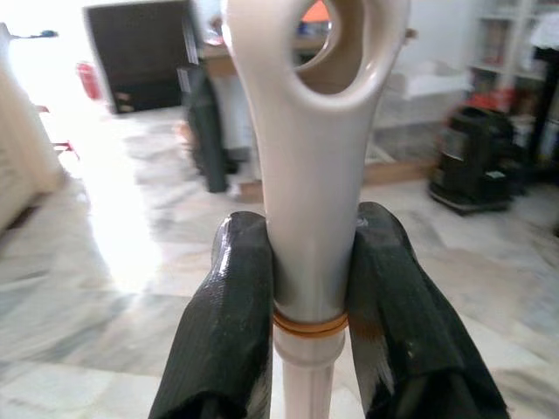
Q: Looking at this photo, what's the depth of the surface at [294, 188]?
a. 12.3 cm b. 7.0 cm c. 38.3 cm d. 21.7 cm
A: b.
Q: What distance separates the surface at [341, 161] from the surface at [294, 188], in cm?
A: 1.0 cm
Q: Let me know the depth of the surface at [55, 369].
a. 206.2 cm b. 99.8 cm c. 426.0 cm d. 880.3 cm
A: b.
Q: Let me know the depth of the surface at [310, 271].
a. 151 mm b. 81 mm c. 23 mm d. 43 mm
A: b.
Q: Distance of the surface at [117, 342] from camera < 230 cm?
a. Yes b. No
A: a.
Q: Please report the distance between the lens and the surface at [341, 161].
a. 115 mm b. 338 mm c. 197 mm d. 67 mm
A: d.
